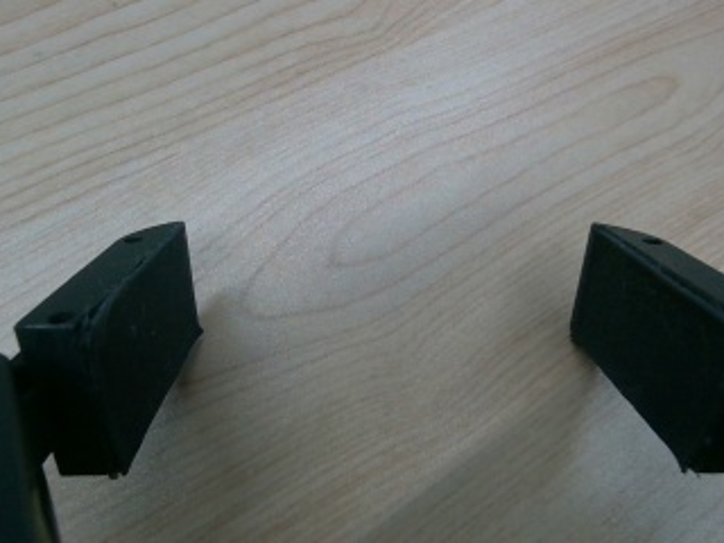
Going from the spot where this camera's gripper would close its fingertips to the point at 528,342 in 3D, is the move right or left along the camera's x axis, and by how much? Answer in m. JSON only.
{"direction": "right", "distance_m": 0.025}

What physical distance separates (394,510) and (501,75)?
108 mm

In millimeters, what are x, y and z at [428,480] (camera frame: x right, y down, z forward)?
(12, 38, 89)

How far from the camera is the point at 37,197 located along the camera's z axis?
11.0 centimetres

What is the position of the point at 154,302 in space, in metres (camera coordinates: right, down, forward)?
(-0.032, 0.005, 0.074)

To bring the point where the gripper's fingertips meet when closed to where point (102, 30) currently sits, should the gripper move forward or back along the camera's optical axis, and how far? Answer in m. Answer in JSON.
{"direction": "forward", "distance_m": 0.019}

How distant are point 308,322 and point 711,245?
0.299ft

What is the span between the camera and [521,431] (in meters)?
0.093

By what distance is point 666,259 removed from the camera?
0.243ft

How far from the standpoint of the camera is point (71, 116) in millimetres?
120

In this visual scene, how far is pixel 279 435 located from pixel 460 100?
3.60 inches

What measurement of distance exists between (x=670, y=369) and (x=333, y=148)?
83 mm

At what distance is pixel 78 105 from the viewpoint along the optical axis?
12.1 cm

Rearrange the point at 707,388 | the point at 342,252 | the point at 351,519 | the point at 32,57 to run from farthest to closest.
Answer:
the point at 32,57
the point at 342,252
the point at 351,519
the point at 707,388

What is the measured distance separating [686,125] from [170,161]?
0.129 m

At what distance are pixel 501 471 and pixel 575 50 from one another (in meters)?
0.112

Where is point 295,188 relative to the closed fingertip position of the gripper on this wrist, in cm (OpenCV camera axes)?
(-2.4, -2.6, 0.1)

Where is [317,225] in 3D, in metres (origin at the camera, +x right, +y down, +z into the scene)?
(-0.010, -0.010, 0.110)

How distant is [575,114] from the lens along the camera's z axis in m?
0.125

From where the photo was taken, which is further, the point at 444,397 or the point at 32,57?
the point at 32,57

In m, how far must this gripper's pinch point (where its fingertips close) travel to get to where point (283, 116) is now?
0.054

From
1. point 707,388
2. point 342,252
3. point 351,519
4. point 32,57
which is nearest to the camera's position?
point 707,388

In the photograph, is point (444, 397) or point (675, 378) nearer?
point (675, 378)

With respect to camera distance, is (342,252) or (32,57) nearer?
(342,252)

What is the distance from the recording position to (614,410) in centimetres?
9.5

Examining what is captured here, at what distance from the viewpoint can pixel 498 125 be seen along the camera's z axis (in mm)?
123

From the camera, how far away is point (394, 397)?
0.095m
